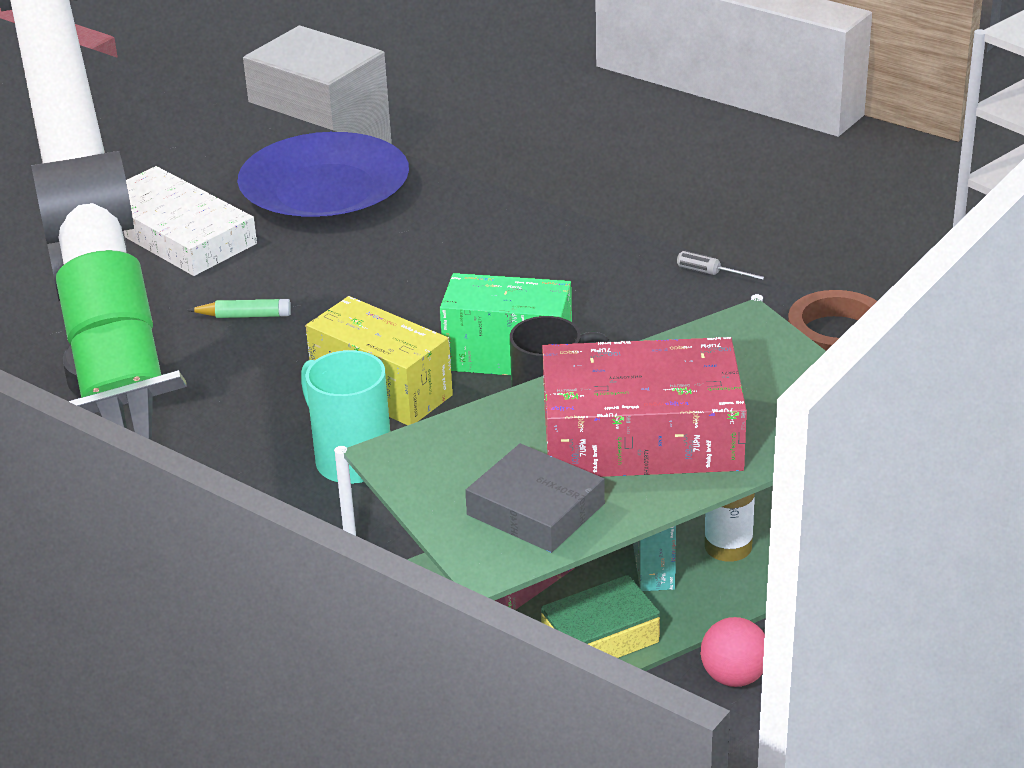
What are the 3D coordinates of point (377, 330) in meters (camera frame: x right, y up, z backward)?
(-0.133, 0.053, -1.953)

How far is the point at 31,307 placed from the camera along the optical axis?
2.141 m

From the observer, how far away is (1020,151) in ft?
10.951

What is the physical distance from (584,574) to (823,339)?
416 mm

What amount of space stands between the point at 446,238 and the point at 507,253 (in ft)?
0.256

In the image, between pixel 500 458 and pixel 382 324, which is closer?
pixel 500 458

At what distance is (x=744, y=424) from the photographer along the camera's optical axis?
159.3 centimetres

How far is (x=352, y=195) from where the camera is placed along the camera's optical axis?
230.7cm

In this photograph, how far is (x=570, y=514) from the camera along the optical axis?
1.549m

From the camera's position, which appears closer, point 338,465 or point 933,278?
point 933,278

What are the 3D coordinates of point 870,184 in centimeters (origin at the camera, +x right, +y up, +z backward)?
(74.2, 41.3, -407.5)

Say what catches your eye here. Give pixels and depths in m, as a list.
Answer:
- screwdriver [706,264]: 2.137 m

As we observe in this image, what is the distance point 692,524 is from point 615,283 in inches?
16.60

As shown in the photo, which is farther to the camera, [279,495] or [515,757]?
[279,495]

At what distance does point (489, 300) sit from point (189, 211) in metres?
0.436

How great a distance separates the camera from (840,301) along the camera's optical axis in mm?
2062

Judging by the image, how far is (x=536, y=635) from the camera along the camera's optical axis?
123.2 cm

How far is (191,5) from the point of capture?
4.909 metres
